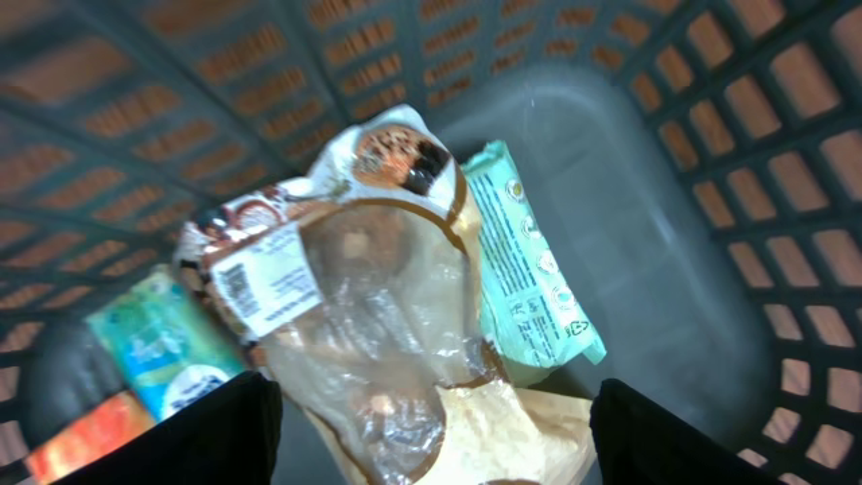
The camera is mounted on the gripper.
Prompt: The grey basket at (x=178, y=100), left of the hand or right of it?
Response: Left.

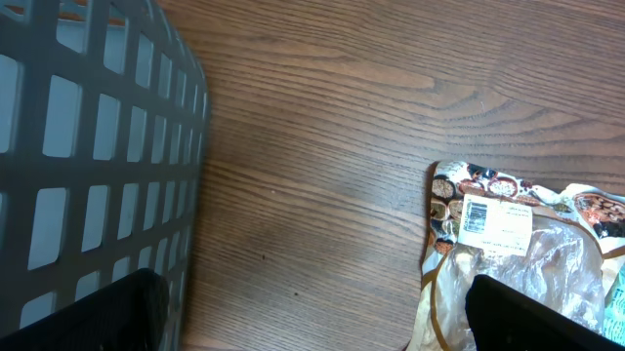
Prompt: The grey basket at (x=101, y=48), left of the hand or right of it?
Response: Left.

